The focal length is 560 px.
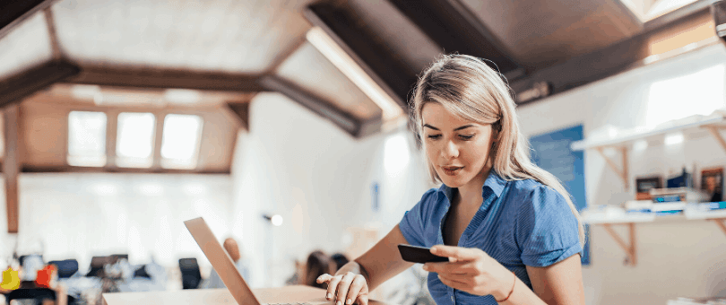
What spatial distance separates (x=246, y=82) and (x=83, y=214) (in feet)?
17.2

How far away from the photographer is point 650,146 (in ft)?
11.8

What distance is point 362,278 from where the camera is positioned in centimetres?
130

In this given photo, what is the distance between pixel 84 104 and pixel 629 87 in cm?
949

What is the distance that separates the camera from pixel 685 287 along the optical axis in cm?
327

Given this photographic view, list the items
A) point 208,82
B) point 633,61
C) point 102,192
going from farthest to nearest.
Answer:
point 102,192
point 208,82
point 633,61

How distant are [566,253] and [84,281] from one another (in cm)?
732

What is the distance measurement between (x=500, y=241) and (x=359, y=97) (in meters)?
6.33

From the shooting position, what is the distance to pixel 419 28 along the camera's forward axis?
5.22 m

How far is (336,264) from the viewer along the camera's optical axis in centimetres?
618

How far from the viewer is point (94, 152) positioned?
1157 cm

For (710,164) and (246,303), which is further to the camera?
(710,164)

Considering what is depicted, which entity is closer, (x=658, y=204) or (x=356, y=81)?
(x=658, y=204)

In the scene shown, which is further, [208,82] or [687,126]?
[208,82]

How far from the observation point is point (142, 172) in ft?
39.6

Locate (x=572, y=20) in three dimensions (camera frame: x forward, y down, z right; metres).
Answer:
(4.03, -0.95, 1.50)

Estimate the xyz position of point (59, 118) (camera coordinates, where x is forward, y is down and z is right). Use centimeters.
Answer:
(1043, -62, -563)

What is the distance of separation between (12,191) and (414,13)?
30.5 feet

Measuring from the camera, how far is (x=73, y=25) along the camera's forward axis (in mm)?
6367

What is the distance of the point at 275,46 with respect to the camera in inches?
291

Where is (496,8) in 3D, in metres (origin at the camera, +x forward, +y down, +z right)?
(4.39, -1.12, 1.05)

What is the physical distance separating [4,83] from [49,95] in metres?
2.08

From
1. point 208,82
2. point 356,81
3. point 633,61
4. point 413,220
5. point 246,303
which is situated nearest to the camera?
point 246,303
